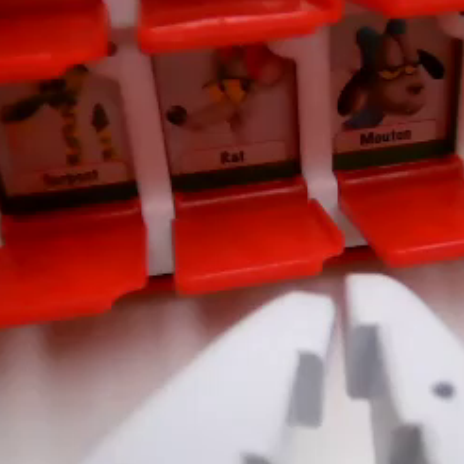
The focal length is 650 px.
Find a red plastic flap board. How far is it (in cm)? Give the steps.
Position in the image: (259, 234)
Edges: (174, 246), (333, 224)
Size in the image = √((333 − 174)² + (246 − 224)²) = 161 px
Physical size ≈ 2.8 cm
Distance from the camera = focal length × physical size ÷ size in the image = 650 × 2.8 ÷ 161 = 11.3 cm
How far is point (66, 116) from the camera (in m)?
0.12
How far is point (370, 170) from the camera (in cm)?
13.0
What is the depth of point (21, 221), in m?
0.12
